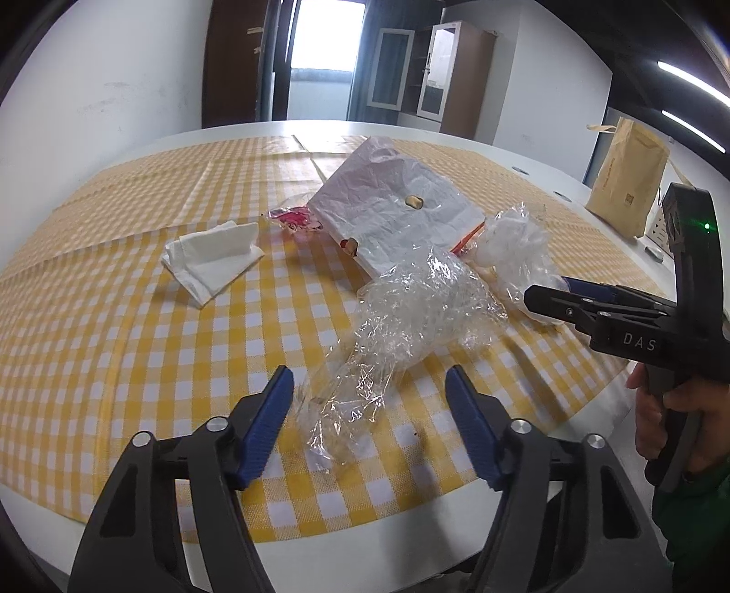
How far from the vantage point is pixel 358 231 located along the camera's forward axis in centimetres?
19.6

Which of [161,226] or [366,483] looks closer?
[366,483]

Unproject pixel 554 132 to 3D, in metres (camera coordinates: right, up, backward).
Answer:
(1.893, 1.725, -2.002)

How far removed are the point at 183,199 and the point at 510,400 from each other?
1.305 ft

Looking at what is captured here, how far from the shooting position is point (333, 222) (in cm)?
19.6

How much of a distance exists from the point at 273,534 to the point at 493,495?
0.329ft

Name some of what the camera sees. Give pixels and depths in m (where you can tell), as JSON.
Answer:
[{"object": "small red wrapper", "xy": [297, 219], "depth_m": 0.236}, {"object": "brown paper bag", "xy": [632, 183]}, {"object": "folded napkin", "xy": [212, 256], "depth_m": 0.176}, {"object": "crinkly clear wrap", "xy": [402, 329]}, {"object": "flat white bag", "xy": [393, 210], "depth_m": 0.209}]

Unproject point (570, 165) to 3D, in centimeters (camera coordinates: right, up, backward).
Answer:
(229.3, 155.5, -229.4)

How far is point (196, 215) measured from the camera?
25.3cm

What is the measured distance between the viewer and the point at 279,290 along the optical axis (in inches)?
7.27

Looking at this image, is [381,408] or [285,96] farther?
[285,96]

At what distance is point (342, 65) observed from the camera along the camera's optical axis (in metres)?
2.53

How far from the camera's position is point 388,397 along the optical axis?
0.452ft

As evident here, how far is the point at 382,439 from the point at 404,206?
16.9 centimetres

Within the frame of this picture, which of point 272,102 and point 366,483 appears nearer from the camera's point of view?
point 366,483

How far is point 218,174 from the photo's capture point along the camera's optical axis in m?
0.36

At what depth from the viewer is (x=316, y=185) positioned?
34.3 cm

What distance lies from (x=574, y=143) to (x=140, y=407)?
3614 millimetres
